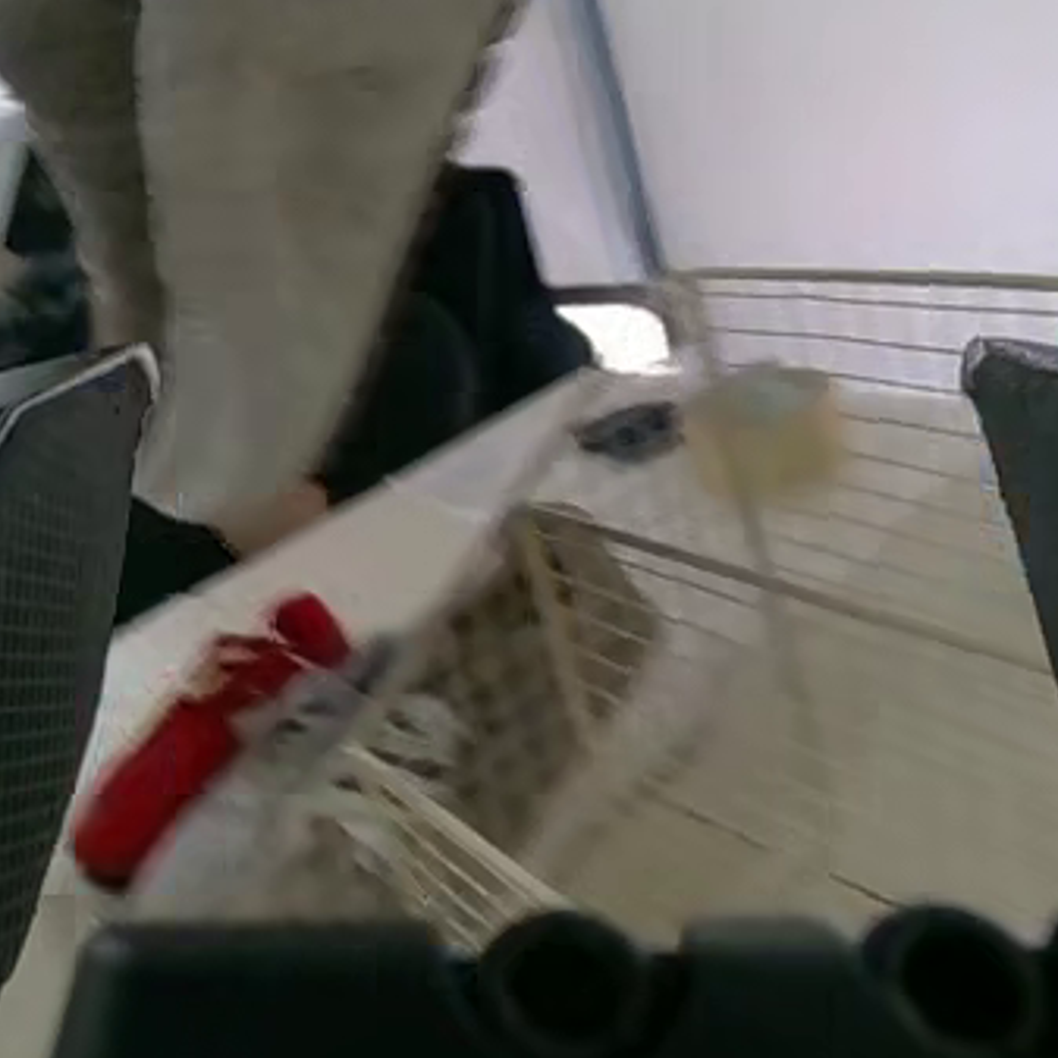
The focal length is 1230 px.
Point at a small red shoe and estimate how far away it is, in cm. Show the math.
Location: (196, 742)
Edge pixels: (171, 706), (232, 765)
Size in the image = √((232 - 171)² + (765 - 706)²) = 85 px
Actual size ≈ 4.0 cm
Distance = focal length × actual size / size in the image = 1230 × 4.0 / 85 = 57.9 cm
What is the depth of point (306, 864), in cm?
42.9
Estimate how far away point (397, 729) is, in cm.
47.9
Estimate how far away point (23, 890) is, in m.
0.074
